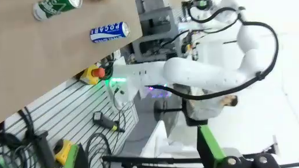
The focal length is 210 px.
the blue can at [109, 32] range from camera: 672 mm
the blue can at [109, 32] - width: 50 mm
